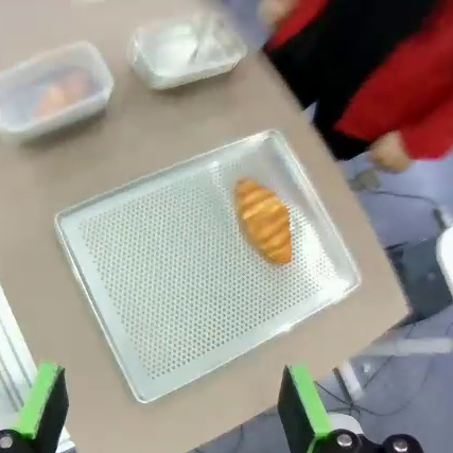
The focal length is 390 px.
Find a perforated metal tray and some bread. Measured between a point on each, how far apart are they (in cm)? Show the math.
Perforated metal tray: pixel (184, 296), depth ~ 56.0 cm
Bread: pixel (263, 214), depth ~ 55.4 cm
Gap in the image plane ~ 16.7 cm
Depth gap = 56.0 - 55.4 = 0.6 cm
Total distance = sqrt(gap in the image plane**2 + depth gap**2) = sqrt(16.7**2 + 0.6**2) = 16.7 cm
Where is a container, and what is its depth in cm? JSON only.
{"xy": [61, 87], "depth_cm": 56.4}
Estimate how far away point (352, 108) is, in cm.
73.5
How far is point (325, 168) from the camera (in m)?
0.638
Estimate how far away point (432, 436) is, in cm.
144.4
